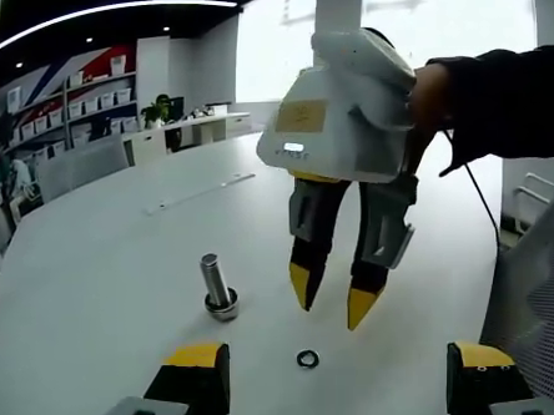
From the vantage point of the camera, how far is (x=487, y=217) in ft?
1.296

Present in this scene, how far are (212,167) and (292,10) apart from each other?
11.167 ft

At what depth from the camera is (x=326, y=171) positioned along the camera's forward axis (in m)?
0.108

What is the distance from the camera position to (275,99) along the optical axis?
363.2 cm

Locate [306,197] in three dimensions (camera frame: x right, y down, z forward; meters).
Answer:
(0.021, -0.007, 0.191)

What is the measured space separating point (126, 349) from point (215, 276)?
128 mm

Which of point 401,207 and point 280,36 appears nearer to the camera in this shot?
point 401,207

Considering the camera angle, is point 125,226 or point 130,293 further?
point 125,226

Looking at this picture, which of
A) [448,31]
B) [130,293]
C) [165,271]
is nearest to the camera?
[130,293]

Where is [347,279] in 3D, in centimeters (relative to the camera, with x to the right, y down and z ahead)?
(7.9, 8.2, 28.4)

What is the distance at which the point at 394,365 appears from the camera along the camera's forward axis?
0.566ft

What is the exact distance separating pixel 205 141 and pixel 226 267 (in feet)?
10.518

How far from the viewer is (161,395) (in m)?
0.066

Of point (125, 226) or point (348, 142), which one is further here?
point (125, 226)

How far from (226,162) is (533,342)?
0.852 m

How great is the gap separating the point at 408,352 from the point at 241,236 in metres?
0.282

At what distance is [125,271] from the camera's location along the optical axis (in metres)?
0.331

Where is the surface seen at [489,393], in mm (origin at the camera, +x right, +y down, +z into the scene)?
(64, 59, 47)

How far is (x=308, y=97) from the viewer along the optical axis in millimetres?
110

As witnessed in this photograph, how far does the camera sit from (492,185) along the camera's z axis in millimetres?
568

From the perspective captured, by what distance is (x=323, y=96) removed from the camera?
0.106 m

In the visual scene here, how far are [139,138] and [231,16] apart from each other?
3057 mm

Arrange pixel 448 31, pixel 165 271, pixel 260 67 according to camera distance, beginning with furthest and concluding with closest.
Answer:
pixel 260 67 → pixel 448 31 → pixel 165 271
